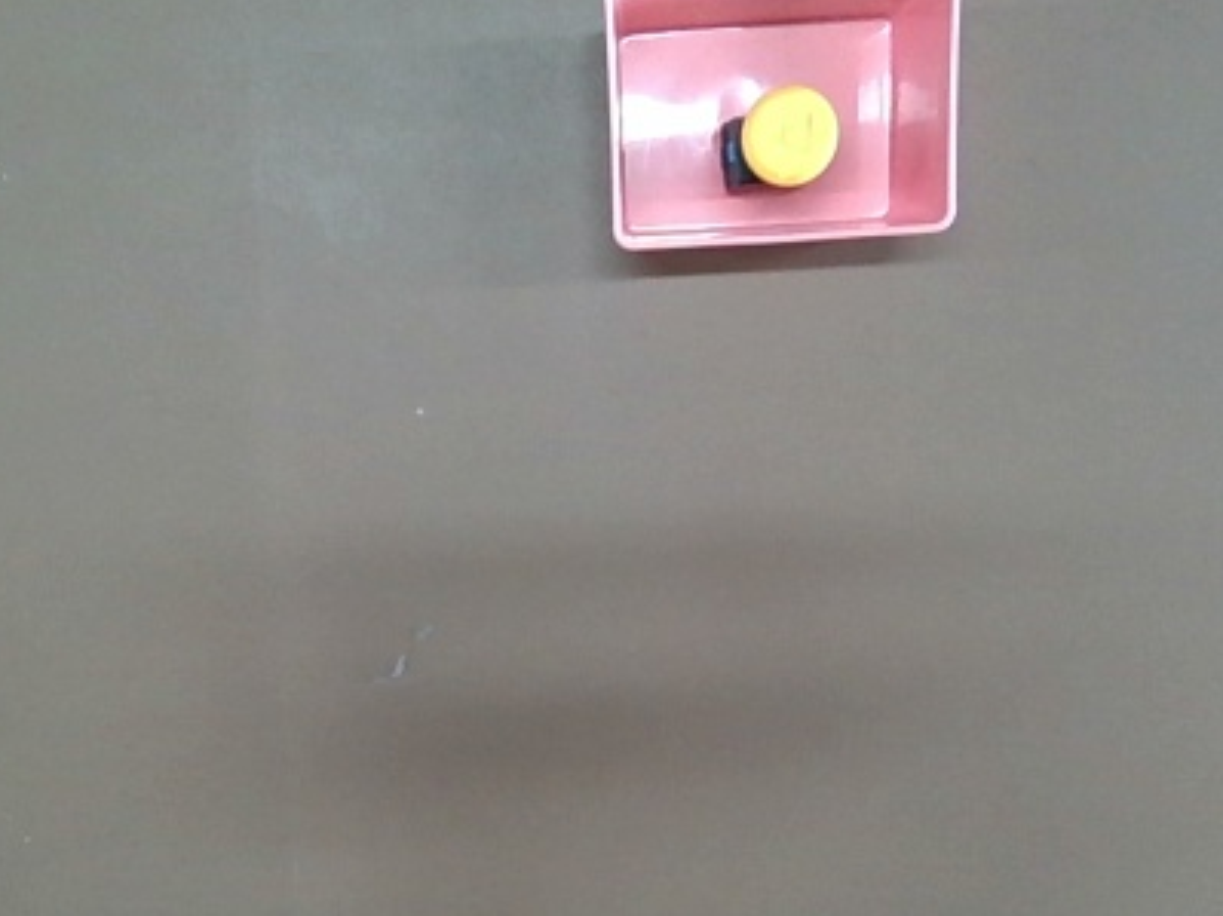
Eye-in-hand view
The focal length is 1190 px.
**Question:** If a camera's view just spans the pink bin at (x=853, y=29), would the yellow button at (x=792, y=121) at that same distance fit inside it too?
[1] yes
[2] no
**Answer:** [1]

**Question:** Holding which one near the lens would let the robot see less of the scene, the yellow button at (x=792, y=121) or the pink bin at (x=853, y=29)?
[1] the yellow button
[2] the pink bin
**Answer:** [2]

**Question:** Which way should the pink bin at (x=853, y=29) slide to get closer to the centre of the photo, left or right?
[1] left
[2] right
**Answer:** [1]

